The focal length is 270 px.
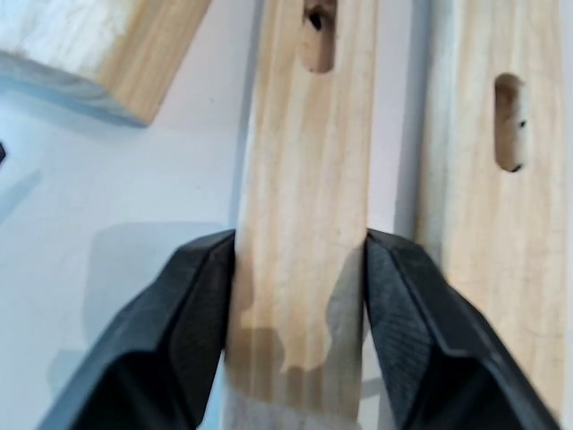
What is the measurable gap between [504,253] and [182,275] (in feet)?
0.326

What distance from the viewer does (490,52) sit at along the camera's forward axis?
98 millimetres

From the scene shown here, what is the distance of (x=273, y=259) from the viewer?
85mm

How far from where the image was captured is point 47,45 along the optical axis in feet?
0.257

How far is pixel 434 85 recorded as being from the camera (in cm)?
11.1

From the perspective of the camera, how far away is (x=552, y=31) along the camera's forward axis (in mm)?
104

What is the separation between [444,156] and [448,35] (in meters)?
0.048

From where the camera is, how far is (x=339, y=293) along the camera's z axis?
3.32 inches

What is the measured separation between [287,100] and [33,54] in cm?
7.7

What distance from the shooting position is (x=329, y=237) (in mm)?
86

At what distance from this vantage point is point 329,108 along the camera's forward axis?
92mm

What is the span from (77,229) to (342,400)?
11.0cm

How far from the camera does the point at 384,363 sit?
7.5cm

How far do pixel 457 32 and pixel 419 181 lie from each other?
0.177 ft

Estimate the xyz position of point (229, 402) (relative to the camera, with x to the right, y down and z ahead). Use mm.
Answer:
(-18, 52, 81)

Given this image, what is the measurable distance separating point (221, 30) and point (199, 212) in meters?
0.080

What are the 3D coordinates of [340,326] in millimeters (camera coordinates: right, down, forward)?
(16, 30, 83)

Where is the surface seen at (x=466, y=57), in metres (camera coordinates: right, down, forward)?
(0.067, -0.064, 0.102)
